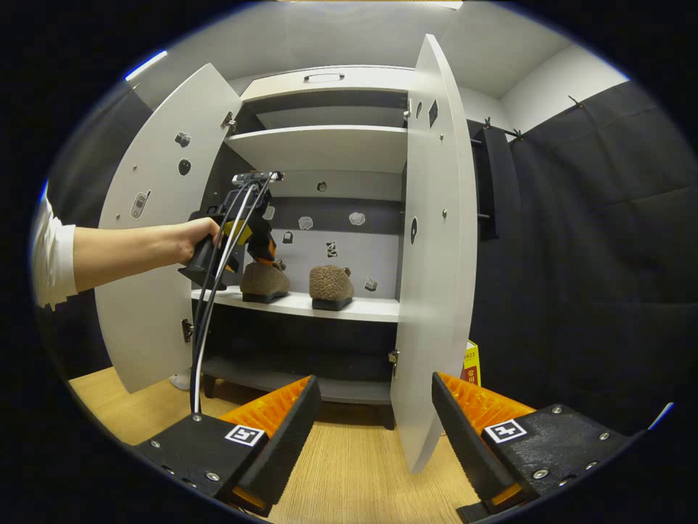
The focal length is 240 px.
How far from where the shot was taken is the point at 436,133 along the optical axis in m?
0.223

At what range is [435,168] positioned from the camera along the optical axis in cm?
22.9

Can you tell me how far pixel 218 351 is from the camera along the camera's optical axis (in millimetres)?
589

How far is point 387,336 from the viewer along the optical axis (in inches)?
27.07

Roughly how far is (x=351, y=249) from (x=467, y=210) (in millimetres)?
585

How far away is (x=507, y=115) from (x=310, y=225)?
224.8 centimetres

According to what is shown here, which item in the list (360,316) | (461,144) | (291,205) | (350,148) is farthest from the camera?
(291,205)

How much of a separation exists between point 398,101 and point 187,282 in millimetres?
769

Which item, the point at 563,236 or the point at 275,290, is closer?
the point at 275,290

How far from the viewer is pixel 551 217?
72.4 centimetres

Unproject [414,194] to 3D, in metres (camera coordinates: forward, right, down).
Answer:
(0.357, 0.105, -0.126)

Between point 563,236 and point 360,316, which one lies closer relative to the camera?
point 360,316

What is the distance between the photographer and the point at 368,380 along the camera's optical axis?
540 mm

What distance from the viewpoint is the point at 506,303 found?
32.75 inches

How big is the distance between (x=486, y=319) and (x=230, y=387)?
1005 mm

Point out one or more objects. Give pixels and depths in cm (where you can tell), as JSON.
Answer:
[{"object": "yellow box", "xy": [472, 364], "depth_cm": 43.6}, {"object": "wooden floor", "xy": [350, 466]}]

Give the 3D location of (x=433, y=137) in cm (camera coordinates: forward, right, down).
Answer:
(23.7, 10.0, -17.6)

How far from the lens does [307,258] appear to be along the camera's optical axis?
744 millimetres
